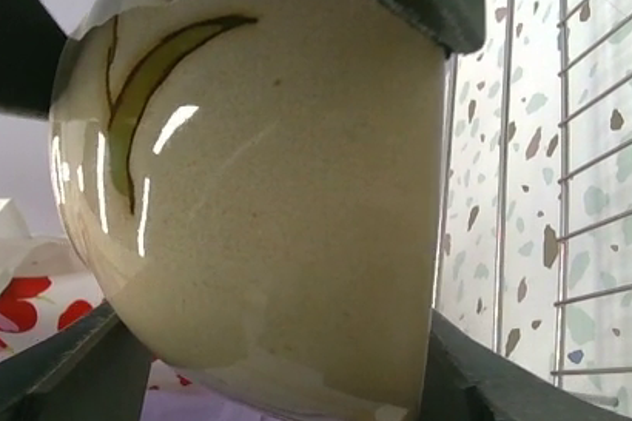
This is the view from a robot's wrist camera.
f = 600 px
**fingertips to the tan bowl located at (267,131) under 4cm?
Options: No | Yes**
No

